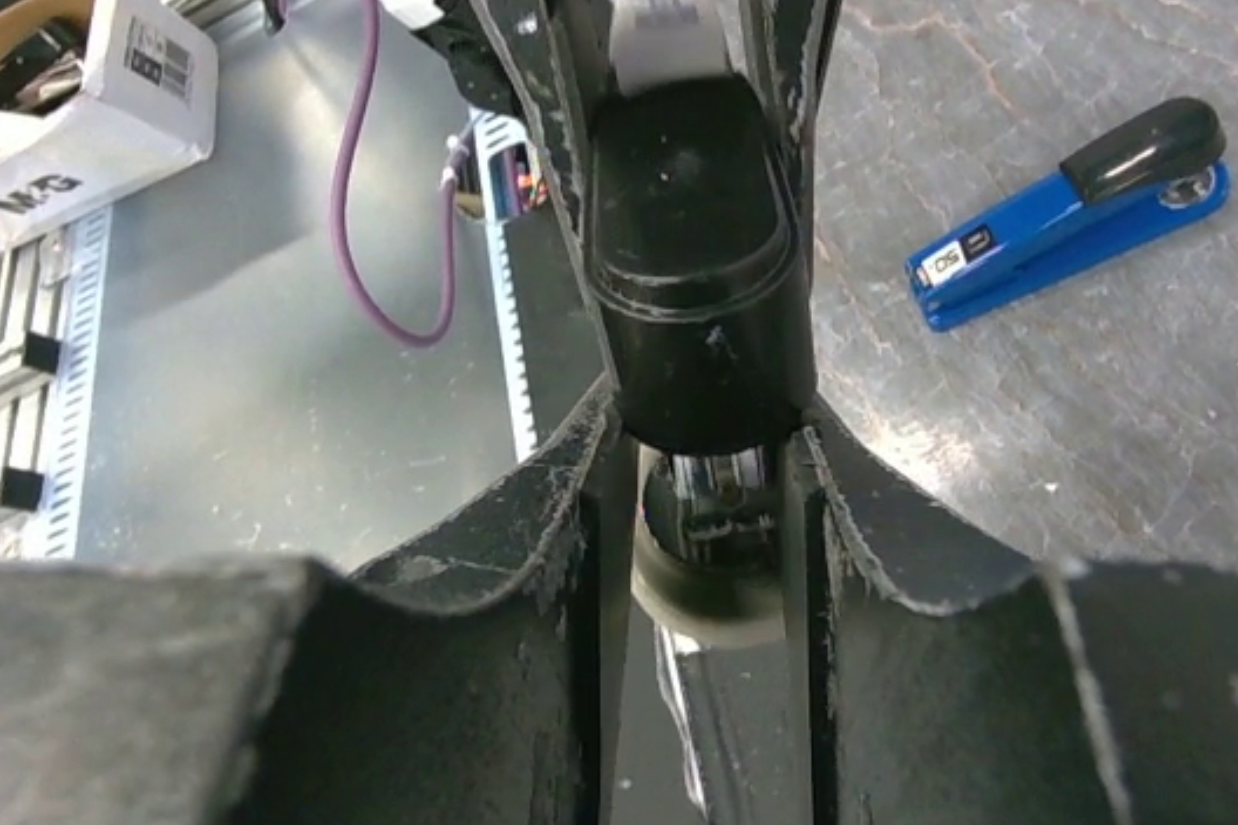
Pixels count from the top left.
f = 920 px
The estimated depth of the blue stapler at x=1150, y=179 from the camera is 39cm.
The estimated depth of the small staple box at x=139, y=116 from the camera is 66cm.
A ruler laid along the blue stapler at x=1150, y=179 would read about 15cm.
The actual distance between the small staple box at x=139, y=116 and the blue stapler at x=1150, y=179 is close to 67cm.
